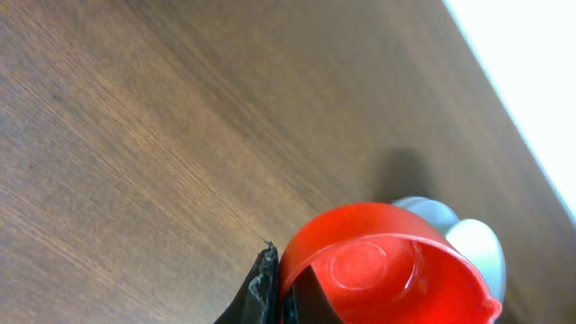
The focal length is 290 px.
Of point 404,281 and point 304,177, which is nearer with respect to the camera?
point 404,281

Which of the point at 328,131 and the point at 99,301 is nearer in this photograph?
the point at 99,301

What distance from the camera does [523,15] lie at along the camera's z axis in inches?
16.92

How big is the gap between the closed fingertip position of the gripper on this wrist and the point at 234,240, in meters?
0.20

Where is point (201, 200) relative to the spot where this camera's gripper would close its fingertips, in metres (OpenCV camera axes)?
(-0.080, 0.001, 0.174)

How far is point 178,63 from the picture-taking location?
0.884 feet

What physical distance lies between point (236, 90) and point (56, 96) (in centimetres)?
14.7

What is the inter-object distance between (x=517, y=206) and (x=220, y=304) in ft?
1.81

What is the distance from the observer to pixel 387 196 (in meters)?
0.38

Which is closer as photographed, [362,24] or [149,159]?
[149,159]

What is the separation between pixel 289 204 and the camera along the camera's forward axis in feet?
1.02

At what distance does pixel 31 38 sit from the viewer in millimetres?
221

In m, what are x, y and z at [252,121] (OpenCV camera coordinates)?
(-0.037, -0.042, 0.300)

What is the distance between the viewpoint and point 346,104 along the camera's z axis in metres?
0.36

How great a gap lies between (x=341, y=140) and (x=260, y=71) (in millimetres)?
124

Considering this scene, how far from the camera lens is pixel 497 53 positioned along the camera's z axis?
487 millimetres

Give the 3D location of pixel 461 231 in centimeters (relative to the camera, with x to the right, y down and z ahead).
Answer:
(19.0, 7.6, 32.0)

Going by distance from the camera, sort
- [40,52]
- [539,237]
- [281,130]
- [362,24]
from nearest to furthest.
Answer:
1. [40,52]
2. [281,130]
3. [362,24]
4. [539,237]

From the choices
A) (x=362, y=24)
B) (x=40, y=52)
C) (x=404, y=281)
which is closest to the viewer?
(x=404, y=281)

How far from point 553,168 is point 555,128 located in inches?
4.18

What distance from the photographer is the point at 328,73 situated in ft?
1.15

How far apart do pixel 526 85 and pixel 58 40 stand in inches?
25.59

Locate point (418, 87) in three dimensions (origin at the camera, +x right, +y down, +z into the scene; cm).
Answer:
(19.1, -11.0, 42.8)

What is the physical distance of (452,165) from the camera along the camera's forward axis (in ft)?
1.48

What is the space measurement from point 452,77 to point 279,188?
35.7cm

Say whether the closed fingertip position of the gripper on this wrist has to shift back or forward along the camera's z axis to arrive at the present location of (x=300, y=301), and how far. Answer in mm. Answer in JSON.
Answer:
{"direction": "back", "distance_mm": 32}

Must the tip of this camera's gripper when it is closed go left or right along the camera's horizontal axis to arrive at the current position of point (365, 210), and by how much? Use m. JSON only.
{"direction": "right", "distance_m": 0.025}
